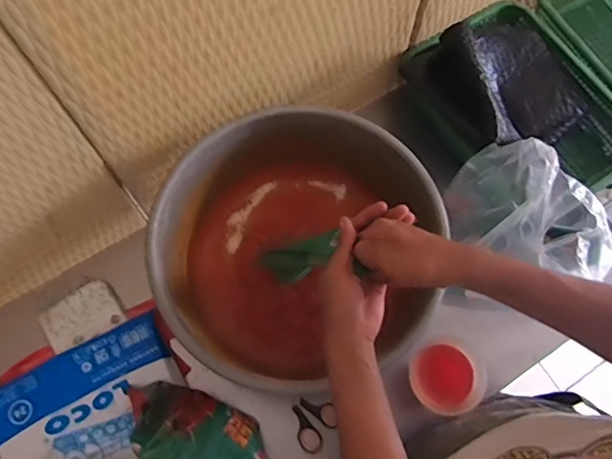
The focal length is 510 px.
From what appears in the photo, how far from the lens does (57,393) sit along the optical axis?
2.296 feet

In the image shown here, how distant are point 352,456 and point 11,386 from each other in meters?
0.500

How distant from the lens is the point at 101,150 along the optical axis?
672mm

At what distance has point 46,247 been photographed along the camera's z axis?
765 mm

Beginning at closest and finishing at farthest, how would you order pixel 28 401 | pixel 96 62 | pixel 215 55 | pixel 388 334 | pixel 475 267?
1. pixel 475 267
2. pixel 96 62
3. pixel 215 55
4. pixel 28 401
5. pixel 388 334

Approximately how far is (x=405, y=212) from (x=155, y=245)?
31.6 centimetres

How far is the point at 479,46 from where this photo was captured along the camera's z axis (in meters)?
0.818

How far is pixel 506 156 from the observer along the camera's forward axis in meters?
0.654

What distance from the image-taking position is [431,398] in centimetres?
63.5

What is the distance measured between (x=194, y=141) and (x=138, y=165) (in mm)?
88

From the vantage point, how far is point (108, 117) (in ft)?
2.059

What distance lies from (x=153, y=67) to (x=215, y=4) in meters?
0.104

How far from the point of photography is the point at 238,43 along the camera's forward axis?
2.055 ft

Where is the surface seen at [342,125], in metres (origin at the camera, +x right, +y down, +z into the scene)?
(0.051, -0.143, 0.703)

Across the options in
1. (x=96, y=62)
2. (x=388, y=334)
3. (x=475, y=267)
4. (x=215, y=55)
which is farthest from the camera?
(x=388, y=334)

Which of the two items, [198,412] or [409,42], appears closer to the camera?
[198,412]

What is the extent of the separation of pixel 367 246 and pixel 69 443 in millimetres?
495

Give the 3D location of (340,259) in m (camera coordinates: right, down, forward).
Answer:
(0.034, 0.030, 0.514)

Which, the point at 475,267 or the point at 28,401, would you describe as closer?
the point at 475,267

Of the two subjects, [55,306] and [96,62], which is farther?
[55,306]

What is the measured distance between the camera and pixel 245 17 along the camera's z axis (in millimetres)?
596

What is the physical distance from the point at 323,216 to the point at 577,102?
1.470 feet

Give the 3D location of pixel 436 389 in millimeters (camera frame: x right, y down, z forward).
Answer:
(163, 201, 640)
